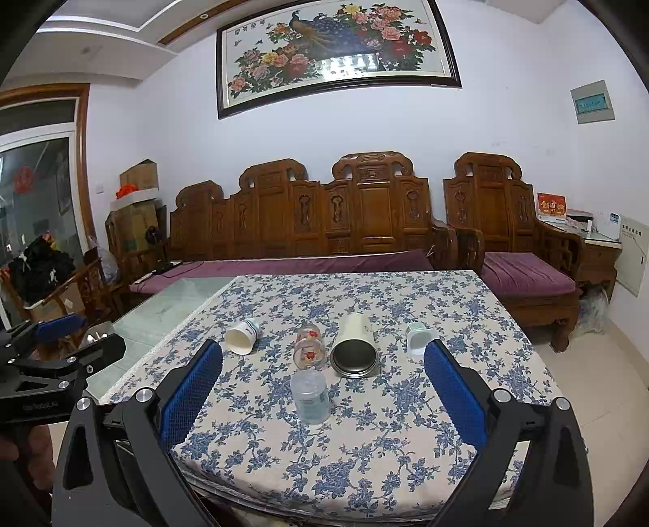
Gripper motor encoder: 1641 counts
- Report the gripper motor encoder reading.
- The gripper motor encoder reads 1641 counts.
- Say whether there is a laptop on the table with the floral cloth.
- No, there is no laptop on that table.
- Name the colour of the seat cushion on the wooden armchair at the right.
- The seat cushion is purple.
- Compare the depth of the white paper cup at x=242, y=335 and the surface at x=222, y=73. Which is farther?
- The surface at x=222, y=73
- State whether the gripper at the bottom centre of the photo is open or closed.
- The gripper is open.
